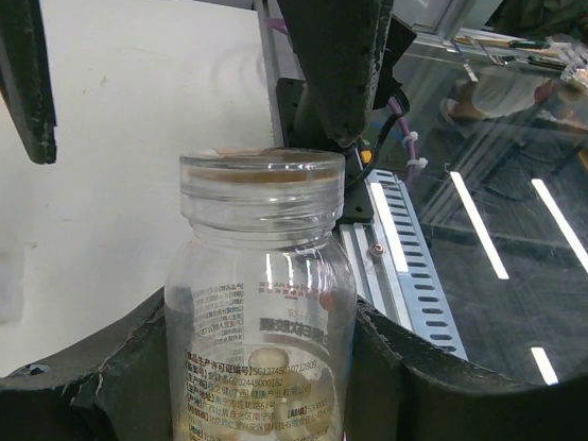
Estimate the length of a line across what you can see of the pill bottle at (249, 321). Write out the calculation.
Real span ≈ 4.7 cm
Opposite edges: (167, 321), (353, 321)
Span in the image = 353 - 167 = 186 px
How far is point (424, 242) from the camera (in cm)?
36.8
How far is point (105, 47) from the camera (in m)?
0.44
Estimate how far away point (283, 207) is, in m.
0.09
